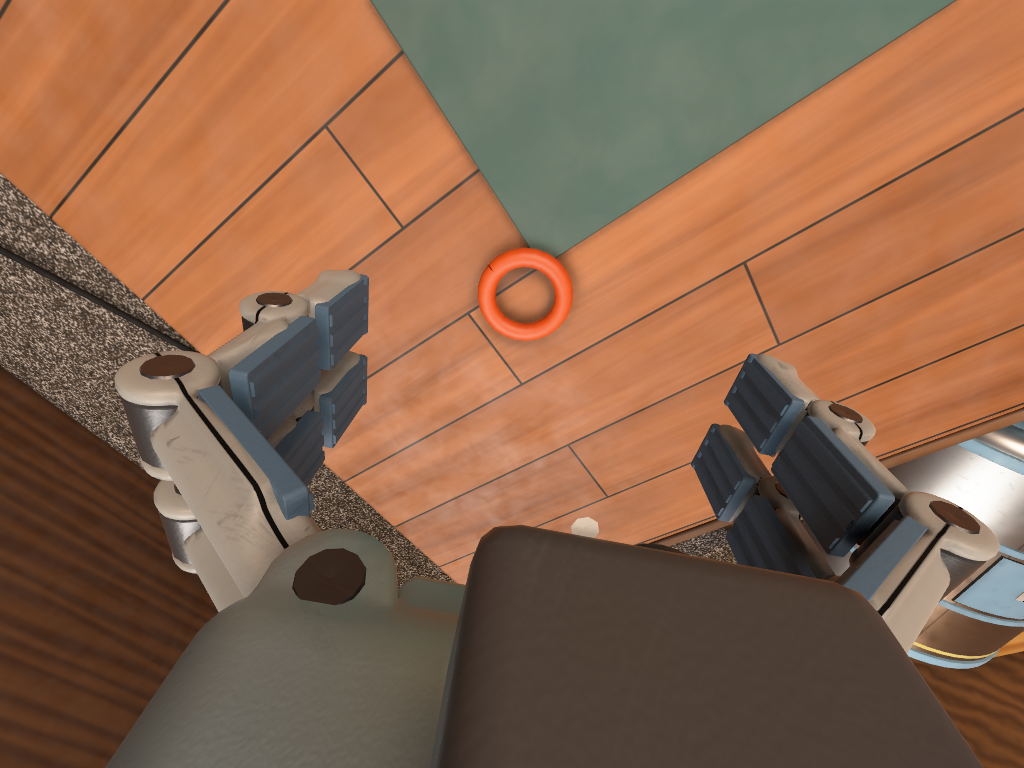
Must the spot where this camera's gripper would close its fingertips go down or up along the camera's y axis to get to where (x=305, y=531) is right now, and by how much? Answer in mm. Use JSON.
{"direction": "down", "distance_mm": 23}

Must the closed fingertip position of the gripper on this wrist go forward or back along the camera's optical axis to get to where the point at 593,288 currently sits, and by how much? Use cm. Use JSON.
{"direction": "forward", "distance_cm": 23.7}

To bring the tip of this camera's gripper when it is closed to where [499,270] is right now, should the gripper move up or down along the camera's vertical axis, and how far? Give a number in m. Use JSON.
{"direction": "up", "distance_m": 0.092}

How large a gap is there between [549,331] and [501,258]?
0.076 meters

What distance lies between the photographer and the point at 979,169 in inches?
12.70

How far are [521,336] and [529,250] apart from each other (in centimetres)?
7.6

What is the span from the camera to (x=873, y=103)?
30.7cm

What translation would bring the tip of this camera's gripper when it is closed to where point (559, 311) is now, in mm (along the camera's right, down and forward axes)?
(30, -61, 233)

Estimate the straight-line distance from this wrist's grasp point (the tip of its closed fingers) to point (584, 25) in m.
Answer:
0.276

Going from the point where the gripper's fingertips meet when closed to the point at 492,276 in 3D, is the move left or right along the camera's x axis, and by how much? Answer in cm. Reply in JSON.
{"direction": "left", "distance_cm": 2.8}

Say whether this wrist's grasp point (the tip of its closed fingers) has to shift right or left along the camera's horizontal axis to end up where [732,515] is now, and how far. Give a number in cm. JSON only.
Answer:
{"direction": "right", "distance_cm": 5.8}

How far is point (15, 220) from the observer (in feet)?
3.876

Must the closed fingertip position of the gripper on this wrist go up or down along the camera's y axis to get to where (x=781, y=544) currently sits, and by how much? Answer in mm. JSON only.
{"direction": "down", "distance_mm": 42}

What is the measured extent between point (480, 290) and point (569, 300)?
3.03 inches

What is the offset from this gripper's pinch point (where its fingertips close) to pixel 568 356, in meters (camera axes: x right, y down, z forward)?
(0.043, -0.024, 0.272)

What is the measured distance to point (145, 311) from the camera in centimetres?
129.7

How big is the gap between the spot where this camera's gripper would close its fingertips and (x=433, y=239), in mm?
266

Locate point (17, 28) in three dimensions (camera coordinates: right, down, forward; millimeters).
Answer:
(-354, -254, 315)

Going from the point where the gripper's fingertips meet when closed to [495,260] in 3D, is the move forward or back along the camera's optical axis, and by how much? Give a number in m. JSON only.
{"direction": "forward", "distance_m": 0.218}

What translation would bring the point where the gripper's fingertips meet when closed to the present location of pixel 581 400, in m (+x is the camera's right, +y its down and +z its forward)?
(0.059, 0.019, 0.297)
